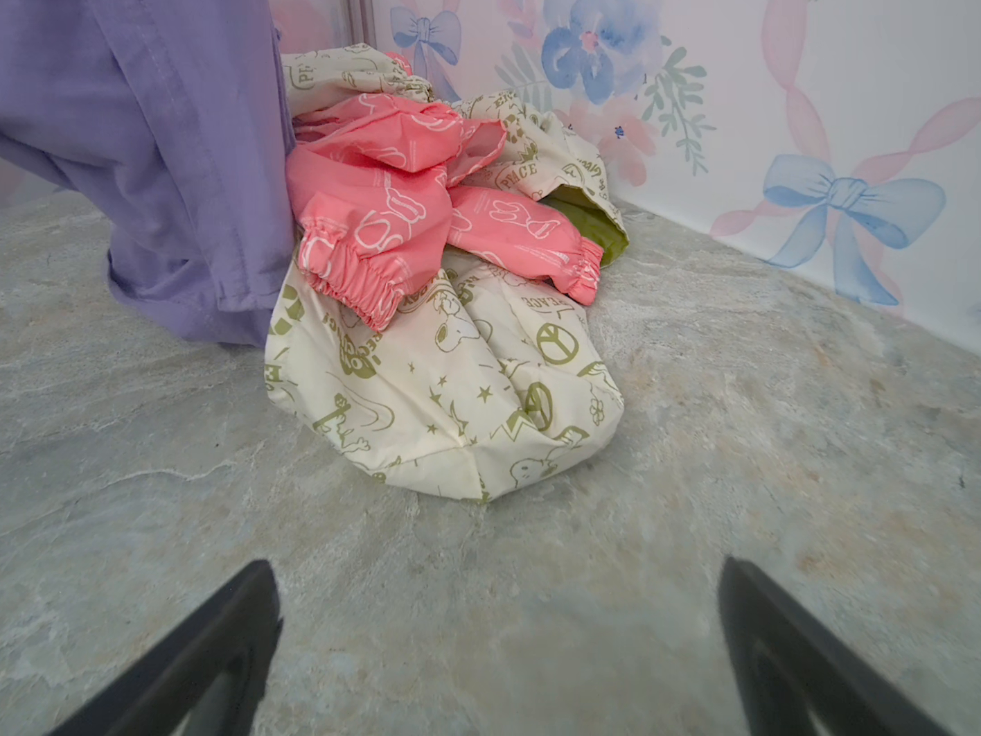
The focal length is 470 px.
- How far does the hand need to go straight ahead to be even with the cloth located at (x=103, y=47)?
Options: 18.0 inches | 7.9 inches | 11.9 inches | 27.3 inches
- 7.9 inches
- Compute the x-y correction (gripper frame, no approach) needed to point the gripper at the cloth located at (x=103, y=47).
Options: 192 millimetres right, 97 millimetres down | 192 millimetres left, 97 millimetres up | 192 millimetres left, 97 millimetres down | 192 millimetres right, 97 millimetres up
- 192 millimetres left, 97 millimetres up
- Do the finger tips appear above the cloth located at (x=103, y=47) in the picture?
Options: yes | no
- no
